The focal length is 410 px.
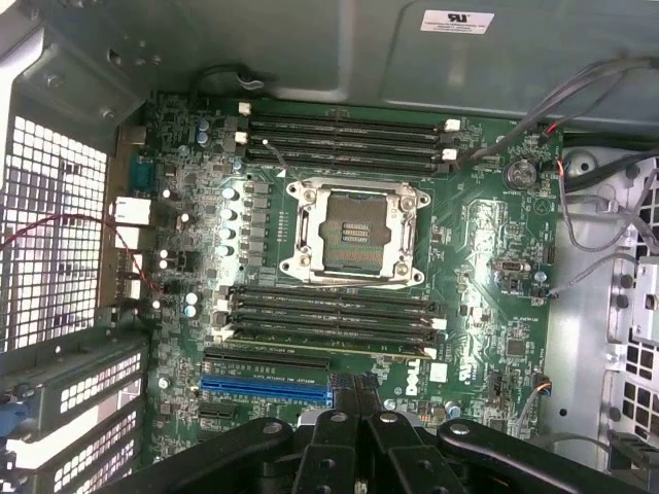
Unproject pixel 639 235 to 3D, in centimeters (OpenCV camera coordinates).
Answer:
(23.0, -1.3, 29.5)

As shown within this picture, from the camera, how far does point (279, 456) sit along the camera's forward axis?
0.303 ft

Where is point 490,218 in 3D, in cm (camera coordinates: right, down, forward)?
(11.7, -2.4, 29.1)

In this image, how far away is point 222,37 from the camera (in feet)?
0.73

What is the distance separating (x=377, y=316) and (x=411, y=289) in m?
0.03

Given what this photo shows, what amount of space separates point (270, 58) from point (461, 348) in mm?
233

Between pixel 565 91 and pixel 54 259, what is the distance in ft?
0.93

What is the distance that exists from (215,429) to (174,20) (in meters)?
0.27

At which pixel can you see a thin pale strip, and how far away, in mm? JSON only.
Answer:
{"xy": [330, 345], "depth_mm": 293}

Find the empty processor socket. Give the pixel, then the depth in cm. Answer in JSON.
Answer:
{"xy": [350, 232], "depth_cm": 29.1}

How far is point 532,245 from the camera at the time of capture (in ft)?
0.95

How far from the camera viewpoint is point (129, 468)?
28.1cm

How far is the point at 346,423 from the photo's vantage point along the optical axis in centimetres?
10.3

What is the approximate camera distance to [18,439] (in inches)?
7.43

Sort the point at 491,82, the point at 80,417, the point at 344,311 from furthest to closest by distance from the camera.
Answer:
the point at 344,311 → the point at 491,82 → the point at 80,417

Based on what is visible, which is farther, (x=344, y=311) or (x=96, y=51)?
(x=344, y=311)

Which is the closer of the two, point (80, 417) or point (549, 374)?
point (80, 417)

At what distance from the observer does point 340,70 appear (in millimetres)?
249

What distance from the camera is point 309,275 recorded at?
0.29 meters
